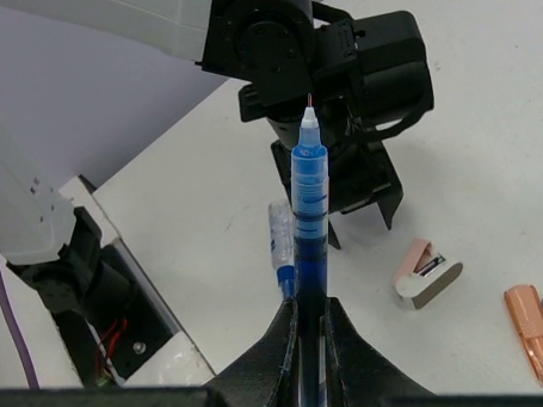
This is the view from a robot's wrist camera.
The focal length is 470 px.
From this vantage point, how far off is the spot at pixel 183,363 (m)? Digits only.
0.490
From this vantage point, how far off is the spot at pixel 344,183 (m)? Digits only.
0.401
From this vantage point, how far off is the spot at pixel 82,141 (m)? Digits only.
0.775
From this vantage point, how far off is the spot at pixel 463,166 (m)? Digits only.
0.500
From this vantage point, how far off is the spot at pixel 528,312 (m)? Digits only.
0.367
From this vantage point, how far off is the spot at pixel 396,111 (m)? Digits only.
0.332
